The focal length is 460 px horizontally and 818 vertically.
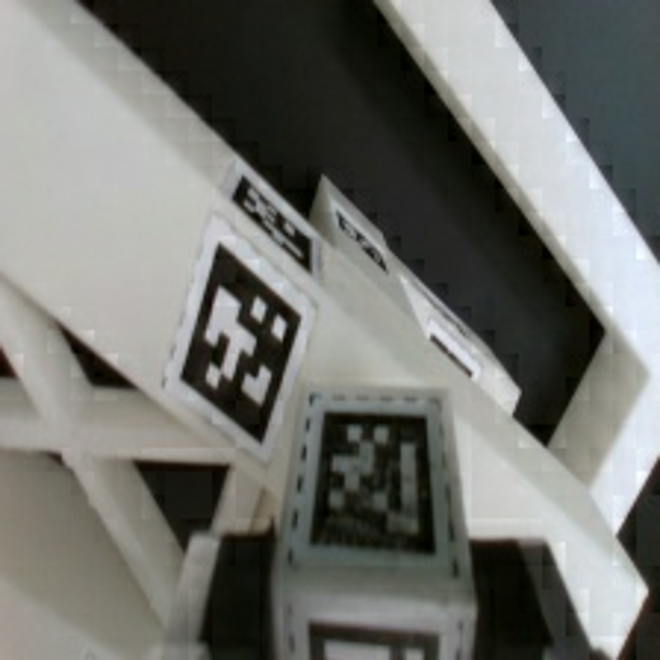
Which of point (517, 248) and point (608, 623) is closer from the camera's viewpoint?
point (608, 623)

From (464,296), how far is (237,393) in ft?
0.44

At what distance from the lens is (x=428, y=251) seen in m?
0.21

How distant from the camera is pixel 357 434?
8.1 cm

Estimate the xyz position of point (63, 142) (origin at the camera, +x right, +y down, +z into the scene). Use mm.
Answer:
(-54, -20, 93)

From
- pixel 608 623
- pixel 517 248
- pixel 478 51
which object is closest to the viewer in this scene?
pixel 608 623

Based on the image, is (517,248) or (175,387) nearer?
(175,387)

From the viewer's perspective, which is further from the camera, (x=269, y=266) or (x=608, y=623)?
(x=608, y=623)

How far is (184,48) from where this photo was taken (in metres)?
0.18

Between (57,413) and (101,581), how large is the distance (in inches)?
1.18

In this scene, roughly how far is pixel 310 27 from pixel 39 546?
135 mm

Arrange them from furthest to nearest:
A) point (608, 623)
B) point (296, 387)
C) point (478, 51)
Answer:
point (478, 51) > point (608, 623) > point (296, 387)

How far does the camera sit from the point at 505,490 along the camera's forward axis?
123mm

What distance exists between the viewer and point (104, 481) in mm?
117

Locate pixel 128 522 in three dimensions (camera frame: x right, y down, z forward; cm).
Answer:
(-5.3, 2.9, 12.0)

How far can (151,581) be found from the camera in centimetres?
12.4

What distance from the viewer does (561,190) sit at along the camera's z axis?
0.579 feet

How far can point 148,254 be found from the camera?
3.87 inches

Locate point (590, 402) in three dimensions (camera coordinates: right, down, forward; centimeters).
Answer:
(11.7, 2.0, 21.5)

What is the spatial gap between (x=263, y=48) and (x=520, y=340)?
0.14m

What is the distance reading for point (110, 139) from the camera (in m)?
0.09

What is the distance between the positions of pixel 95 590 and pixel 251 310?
6.2 centimetres
